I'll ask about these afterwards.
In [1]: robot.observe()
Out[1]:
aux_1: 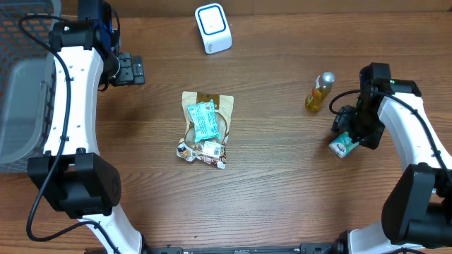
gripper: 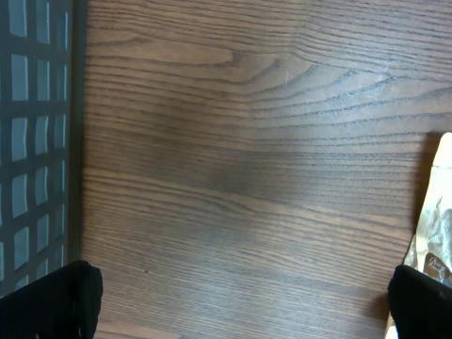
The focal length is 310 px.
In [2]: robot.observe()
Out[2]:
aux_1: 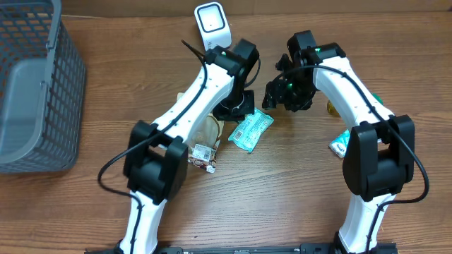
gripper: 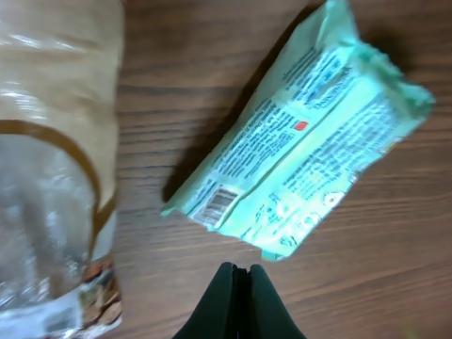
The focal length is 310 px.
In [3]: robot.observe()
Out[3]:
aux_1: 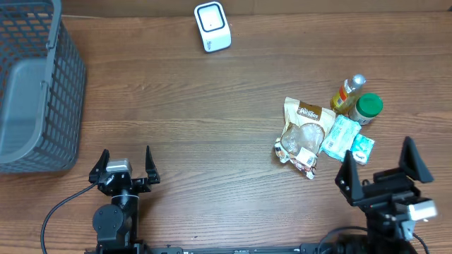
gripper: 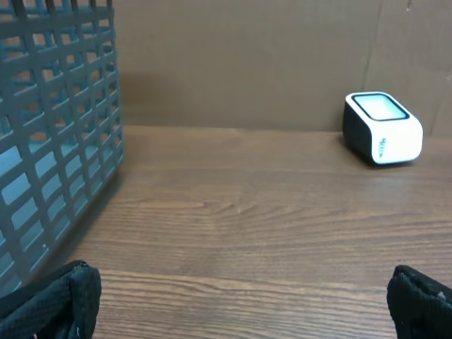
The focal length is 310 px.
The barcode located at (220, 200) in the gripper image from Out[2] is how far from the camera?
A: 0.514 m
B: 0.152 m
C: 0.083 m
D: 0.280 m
B
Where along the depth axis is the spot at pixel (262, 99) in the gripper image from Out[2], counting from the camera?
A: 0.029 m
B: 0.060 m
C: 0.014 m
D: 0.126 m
D
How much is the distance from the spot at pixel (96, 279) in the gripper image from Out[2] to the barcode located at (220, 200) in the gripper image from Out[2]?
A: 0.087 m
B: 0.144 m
A
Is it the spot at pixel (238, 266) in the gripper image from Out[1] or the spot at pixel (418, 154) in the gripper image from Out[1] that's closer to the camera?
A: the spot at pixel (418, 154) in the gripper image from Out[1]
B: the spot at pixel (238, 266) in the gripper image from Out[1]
A
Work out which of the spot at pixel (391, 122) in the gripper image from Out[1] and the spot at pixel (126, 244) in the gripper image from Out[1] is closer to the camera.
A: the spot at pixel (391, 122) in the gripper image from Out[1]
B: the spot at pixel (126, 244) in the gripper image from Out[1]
A
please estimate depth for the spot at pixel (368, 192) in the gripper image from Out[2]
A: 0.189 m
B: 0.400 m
A
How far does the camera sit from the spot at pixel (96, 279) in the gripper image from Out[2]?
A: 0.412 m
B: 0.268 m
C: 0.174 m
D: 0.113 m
C
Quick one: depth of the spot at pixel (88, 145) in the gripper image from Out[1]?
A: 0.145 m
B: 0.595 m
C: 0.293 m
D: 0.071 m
C
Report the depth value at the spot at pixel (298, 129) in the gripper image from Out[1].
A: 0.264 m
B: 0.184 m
A
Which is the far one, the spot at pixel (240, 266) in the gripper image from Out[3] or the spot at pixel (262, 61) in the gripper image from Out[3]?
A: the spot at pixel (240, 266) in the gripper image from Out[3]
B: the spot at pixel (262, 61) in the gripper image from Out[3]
B
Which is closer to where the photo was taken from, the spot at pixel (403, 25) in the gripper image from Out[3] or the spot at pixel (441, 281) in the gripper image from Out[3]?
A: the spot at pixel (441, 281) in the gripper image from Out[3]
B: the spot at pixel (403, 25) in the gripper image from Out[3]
A
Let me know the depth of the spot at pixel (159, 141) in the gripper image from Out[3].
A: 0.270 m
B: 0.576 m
B
